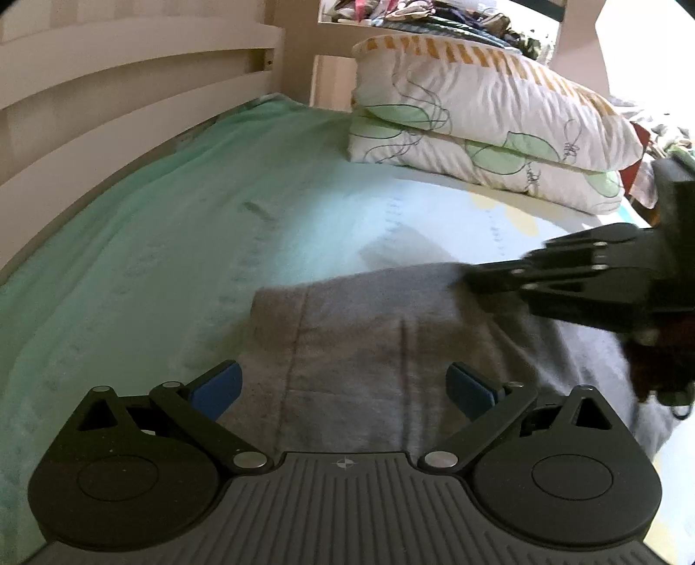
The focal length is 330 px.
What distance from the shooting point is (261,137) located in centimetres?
60.5

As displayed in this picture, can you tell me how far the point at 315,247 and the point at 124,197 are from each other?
0.997 feet

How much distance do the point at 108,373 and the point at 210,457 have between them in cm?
22.8

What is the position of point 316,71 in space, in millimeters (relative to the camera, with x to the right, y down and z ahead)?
(-82, -667, 809)

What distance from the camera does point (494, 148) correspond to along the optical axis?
0.520 m

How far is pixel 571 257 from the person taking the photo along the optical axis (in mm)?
200

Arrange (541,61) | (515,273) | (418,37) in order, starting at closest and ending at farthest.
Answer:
(515,273)
(418,37)
(541,61)

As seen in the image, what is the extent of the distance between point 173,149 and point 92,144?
8.74 inches

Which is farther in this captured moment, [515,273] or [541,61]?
[541,61]

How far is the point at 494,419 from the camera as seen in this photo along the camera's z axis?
0.075 m

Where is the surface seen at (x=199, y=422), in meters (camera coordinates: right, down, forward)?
(-0.038, 0.033, 0.074)

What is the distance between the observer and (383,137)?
21.30 inches

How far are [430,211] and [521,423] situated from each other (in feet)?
1.401

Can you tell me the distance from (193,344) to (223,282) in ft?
0.262

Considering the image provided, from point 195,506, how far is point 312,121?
803 mm

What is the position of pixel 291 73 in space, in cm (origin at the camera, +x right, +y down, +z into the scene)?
(-15.8, -66.4, 80.7)

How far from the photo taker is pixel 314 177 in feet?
1.639

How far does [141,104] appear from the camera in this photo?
1.191ft

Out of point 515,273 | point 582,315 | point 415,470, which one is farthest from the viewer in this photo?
point 515,273

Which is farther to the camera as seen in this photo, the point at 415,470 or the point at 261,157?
the point at 261,157

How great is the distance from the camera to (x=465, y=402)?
0.118 m

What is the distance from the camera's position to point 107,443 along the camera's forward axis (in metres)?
0.056

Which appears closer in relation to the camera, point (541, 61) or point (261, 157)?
point (261, 157)
